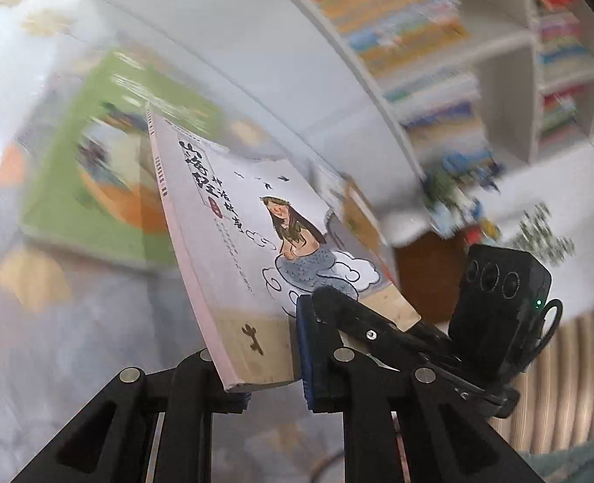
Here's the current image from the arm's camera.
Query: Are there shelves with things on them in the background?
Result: Yes, there are white shelves filled with items in the background.
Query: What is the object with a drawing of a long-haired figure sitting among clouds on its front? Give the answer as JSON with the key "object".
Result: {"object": "book"}
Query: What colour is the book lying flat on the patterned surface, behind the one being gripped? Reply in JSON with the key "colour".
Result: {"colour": "green"}
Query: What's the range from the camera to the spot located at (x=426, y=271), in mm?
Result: Approx. 755 mm
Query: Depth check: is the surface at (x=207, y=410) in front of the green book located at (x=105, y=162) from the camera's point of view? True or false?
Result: True
